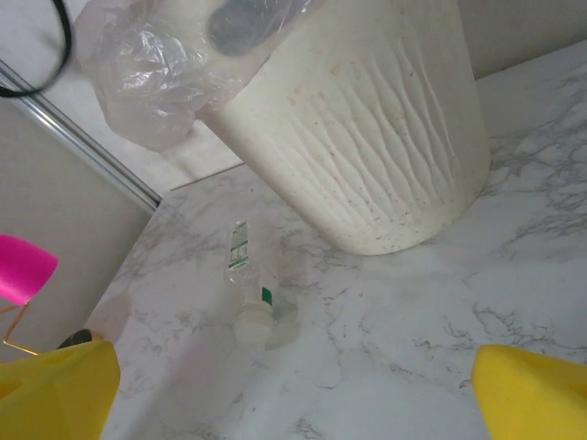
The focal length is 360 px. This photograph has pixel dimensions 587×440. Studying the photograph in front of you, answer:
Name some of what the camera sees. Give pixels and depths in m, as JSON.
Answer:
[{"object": "green-and-white label", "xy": [239, 247], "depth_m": 0.437}, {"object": "crinkled translucent plastic bag", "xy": [156, 82], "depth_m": 0.220}, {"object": "white marble-patterned tabletop", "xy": [441, 312], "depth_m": 0.306}]

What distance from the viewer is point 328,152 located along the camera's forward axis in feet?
0.92

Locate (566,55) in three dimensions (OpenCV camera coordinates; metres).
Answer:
(0.311, -0.191, 0.408)

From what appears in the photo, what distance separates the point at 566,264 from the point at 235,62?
0.28 meters

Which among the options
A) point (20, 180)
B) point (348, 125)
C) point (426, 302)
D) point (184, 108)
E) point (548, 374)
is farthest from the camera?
point (20, 180)

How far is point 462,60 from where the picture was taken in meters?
0.30

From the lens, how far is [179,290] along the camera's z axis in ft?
1.87

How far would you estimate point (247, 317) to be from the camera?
399 millimetres

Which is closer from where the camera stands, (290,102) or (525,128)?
(290,102)

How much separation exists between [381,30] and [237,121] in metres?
0.12

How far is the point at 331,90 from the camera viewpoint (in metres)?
0.24

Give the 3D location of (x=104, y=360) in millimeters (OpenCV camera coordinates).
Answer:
(-46, 34, 87)

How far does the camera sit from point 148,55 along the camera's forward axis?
0.700 feet

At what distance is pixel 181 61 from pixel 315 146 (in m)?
0.11

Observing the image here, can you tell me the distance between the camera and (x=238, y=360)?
0.40m

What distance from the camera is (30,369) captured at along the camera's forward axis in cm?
7.3

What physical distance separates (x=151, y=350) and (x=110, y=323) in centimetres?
17.0

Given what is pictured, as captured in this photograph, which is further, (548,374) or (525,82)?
(525,82)
